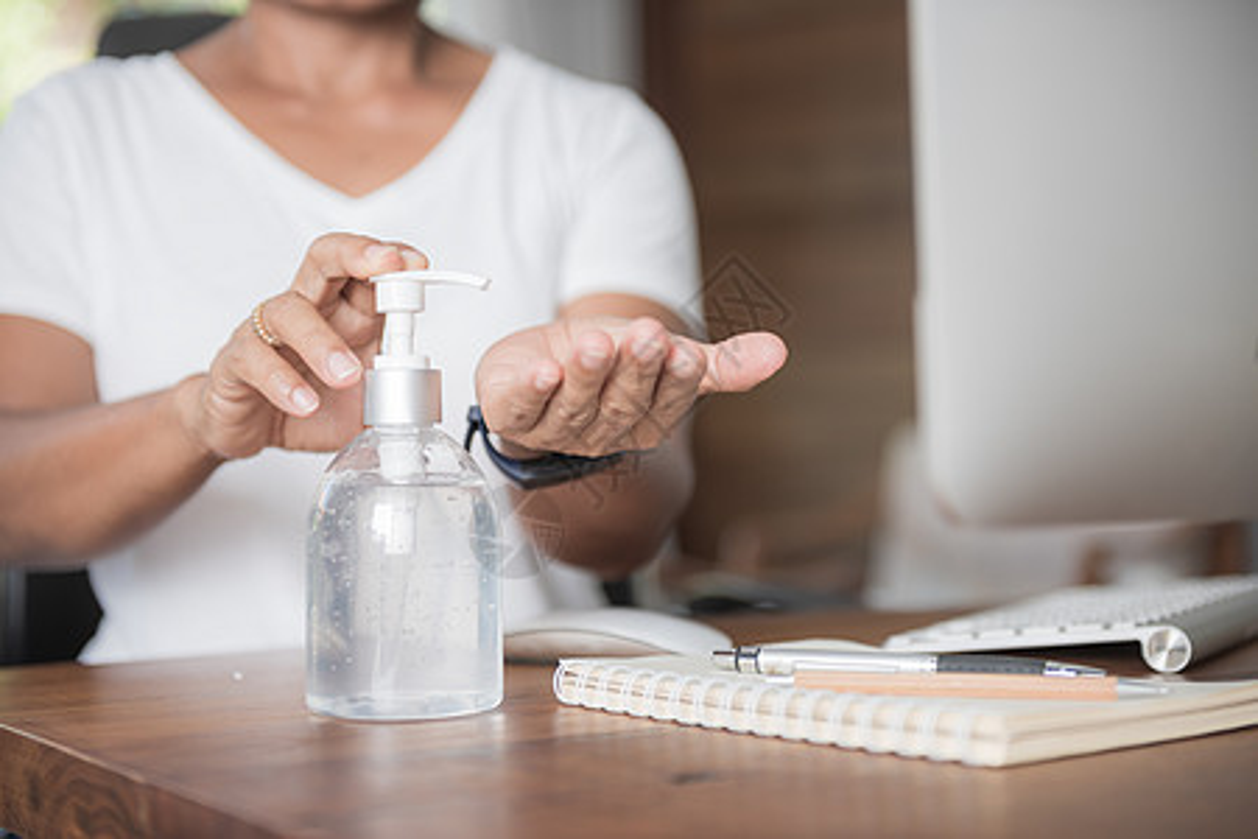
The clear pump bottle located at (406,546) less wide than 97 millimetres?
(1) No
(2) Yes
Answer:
2
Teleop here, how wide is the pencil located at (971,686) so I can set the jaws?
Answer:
8 millimetres.
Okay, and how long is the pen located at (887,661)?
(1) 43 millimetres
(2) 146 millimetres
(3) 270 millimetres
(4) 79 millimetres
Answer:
2
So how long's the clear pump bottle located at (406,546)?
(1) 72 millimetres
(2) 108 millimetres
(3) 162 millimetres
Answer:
3
